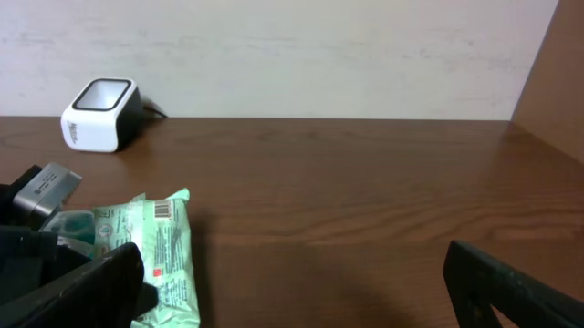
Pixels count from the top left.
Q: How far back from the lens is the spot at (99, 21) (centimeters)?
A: That's 49.9cm.
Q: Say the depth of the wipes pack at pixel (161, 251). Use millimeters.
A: The camera is 237mm from the wipes pack at pixel (161, 251).
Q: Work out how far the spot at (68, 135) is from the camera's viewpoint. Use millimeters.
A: Around 453mm.
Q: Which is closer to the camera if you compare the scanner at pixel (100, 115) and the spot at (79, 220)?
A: That's the spot at (79, 220).
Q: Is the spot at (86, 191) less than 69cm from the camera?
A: yes
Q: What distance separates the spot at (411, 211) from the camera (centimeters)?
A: Its depth is about 37.1cm.
